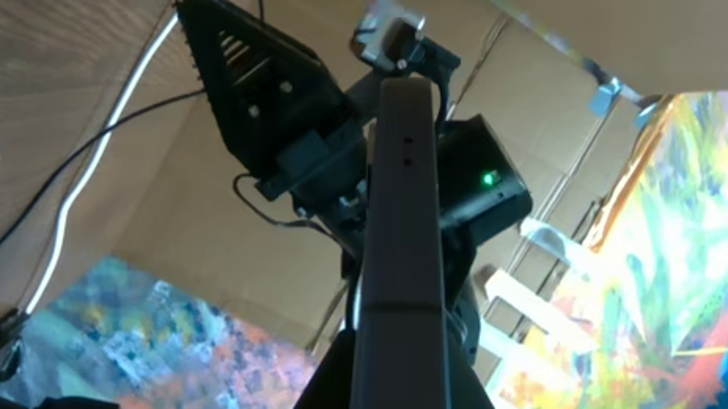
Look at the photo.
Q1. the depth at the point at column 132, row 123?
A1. about 633 millimetres

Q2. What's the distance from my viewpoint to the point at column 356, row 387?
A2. about 68 millimetres

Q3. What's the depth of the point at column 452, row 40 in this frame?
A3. about 1007 millimetres

